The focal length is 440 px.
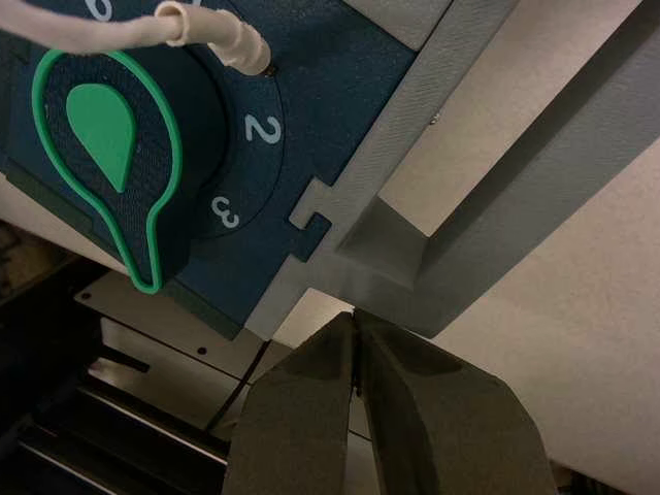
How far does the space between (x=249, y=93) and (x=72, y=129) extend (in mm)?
44

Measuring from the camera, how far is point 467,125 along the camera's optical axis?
0.572 feet

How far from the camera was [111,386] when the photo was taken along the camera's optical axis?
1.149 ft

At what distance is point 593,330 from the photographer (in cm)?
19.7

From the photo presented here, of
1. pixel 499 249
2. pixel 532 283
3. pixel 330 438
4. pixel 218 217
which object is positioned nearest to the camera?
pixel 330 438

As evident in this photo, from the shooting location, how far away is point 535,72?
0.158 meters

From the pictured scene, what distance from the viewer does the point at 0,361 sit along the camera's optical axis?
29.3 cm

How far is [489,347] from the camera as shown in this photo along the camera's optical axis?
22.0 centimetres

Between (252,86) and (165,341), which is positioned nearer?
(252,86)

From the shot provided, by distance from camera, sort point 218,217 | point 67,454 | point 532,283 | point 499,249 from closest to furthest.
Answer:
point 499,249
point 218,217
point 532,283
point 67,454

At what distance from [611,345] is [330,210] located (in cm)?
16.4

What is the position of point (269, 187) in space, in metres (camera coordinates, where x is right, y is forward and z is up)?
(-0.015, 0.111, 0.015)

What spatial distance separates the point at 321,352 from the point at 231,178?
1.97 inches

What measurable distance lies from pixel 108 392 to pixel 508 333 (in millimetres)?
303

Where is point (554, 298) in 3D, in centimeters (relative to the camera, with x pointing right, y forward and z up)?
(10.1, 19.6, -2.3)

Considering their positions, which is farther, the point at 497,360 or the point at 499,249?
the point at 497,360

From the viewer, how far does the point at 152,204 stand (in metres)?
0.107

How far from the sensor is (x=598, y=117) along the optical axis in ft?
0.255

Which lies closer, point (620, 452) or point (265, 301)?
point (265, 301)

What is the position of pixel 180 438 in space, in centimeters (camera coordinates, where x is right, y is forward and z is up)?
(-11.2, 32.9, -14.4)

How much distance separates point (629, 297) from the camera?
0.184m

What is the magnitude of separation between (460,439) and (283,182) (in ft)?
0.227

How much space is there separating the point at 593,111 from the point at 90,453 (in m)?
0.357
